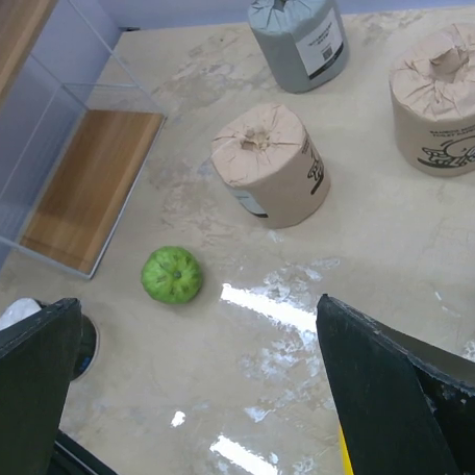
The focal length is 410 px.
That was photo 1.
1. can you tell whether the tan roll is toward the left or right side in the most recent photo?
Right.
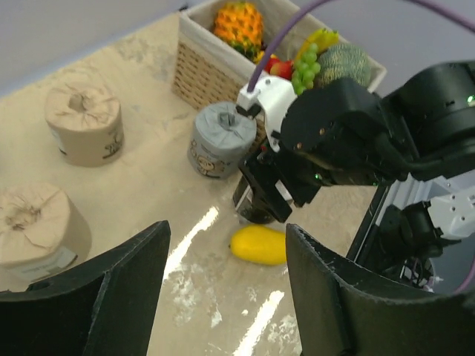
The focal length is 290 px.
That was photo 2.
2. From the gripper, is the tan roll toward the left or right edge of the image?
Left.
